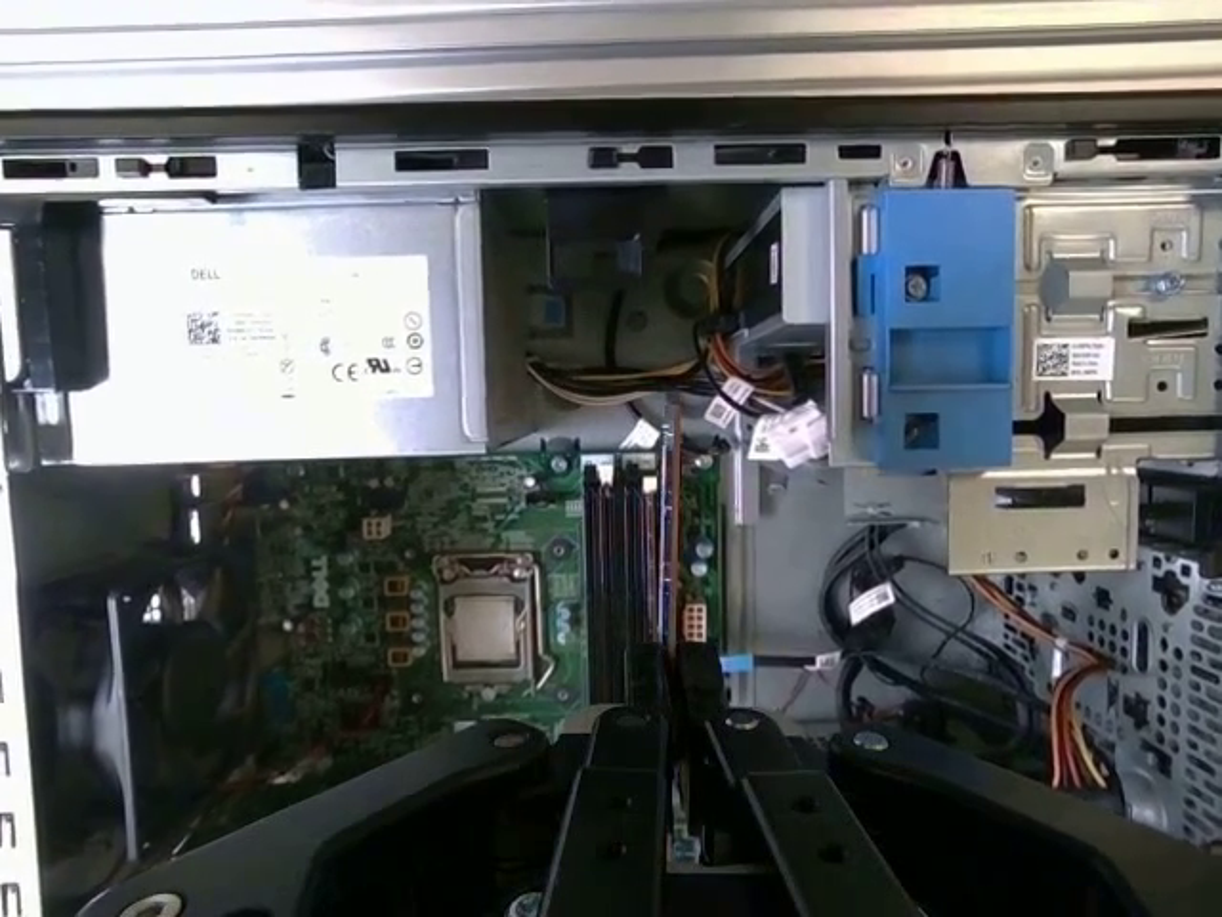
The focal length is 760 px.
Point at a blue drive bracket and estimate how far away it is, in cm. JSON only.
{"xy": [936, 281], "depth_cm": 22.1}
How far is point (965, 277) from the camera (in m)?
0.219
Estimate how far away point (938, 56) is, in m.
0.212
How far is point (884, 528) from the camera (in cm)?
38.0
